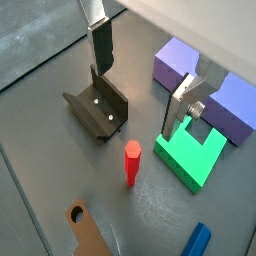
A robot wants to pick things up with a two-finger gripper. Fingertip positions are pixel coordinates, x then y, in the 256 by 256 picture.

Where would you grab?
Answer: [[117, 159], [146, 163]]

